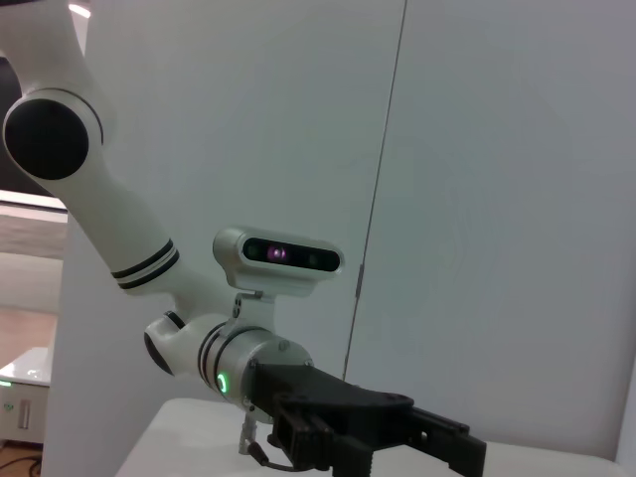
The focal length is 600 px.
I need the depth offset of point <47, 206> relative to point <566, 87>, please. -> 444.3 cm
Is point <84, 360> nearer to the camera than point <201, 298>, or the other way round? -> Point <201, 298>
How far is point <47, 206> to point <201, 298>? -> 521.0 cm
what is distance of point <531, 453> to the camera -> 77.6 cm
